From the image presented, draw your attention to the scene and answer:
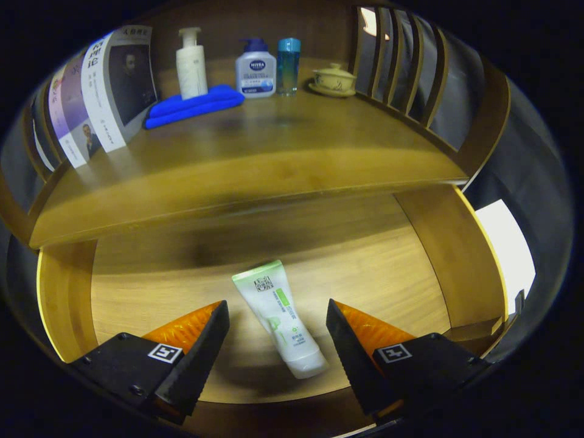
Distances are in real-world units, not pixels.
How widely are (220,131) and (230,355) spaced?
0.264 m

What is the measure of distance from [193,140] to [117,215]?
4.32 inches

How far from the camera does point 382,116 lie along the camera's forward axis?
253 millimetres

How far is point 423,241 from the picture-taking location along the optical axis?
9.66 inches

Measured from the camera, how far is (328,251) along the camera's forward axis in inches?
8.95

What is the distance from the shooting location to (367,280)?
207 mm

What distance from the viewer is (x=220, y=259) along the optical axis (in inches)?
8.36

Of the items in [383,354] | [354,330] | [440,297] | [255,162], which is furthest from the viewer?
[440,297]

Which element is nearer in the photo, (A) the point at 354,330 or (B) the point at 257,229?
(A) the point at 354,330

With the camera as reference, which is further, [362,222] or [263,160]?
[362,222]

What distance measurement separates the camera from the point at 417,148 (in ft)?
0.626

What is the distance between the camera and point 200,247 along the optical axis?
21.9 centimetres

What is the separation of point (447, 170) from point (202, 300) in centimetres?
31.9

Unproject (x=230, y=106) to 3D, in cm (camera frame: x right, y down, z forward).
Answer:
(-8.0, -17.6, 21.9)

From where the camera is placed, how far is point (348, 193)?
132 millimetres

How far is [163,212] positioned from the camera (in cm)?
11.0

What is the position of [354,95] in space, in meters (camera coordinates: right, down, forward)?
(0.136, -0.304, 0.331)

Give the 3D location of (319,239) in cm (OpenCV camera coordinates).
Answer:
(3.3, 2.8, 23.6)

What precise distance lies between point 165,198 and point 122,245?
18.4 cm

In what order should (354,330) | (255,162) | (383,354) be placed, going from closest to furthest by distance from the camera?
1. (383,354)
2. (354,330)
3. (255,162)

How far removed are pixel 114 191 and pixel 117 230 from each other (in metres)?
0.048

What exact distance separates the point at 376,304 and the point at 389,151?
0.613 ft
